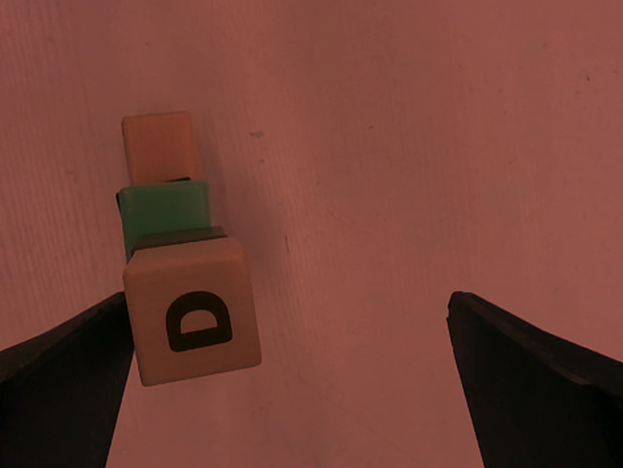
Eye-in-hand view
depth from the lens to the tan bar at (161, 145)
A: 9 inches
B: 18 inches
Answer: A
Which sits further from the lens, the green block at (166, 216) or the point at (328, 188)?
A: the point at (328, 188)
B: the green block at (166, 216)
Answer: A
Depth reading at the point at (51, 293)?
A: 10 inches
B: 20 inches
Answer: A
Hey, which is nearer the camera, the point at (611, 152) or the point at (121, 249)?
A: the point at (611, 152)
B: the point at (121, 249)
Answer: B
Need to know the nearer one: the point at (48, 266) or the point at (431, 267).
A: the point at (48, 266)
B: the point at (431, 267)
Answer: A
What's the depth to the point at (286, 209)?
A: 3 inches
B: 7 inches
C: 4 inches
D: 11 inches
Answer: D
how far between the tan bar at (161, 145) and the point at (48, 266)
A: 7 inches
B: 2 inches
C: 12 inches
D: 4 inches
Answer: D
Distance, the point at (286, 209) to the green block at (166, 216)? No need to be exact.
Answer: 5 inches.
